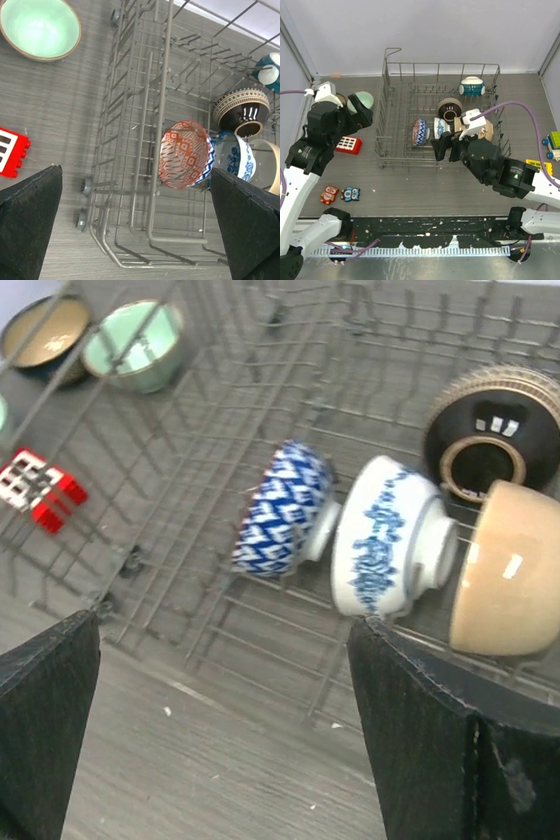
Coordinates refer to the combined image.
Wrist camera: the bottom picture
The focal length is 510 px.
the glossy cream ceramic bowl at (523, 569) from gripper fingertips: 208 millimeters
